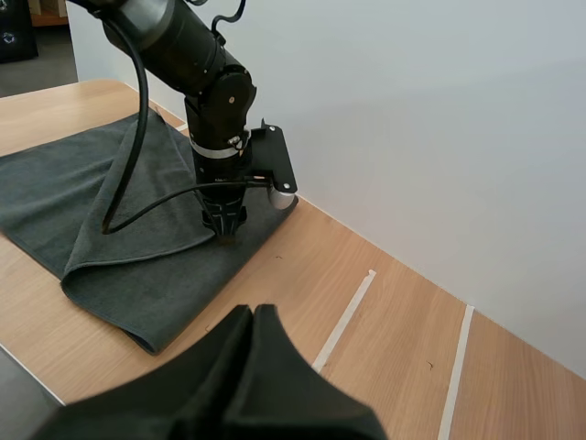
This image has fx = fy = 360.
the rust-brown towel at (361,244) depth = can't see any rust-brown towel
towel pixel = (56,192)
tape (x, y) = (344,320)
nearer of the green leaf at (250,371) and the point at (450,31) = no green leaf visible
